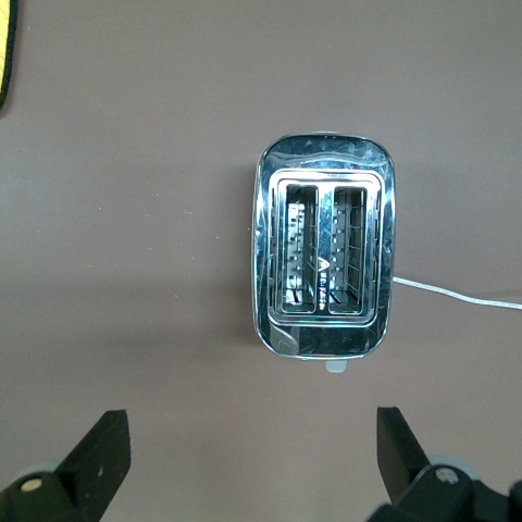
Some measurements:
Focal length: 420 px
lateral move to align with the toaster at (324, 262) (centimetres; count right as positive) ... 6.4
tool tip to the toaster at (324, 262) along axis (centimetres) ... 32.5
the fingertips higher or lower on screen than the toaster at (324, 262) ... lower
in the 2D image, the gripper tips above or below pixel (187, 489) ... above
